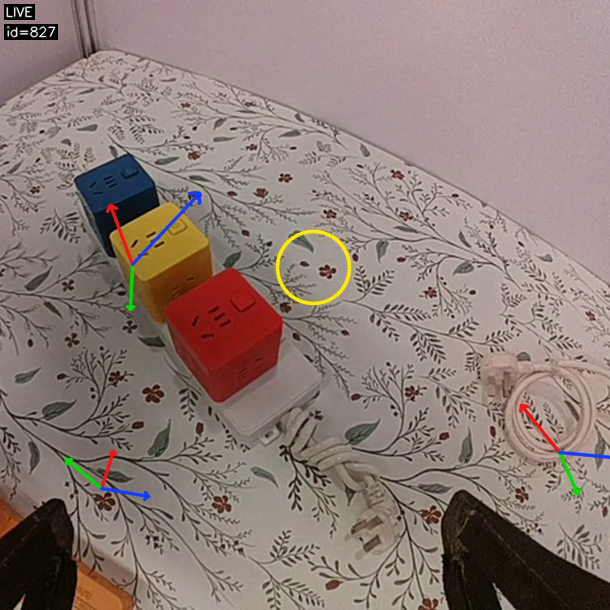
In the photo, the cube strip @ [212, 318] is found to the left of the gripper.
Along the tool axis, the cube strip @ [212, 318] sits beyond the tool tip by 18.7 cm.
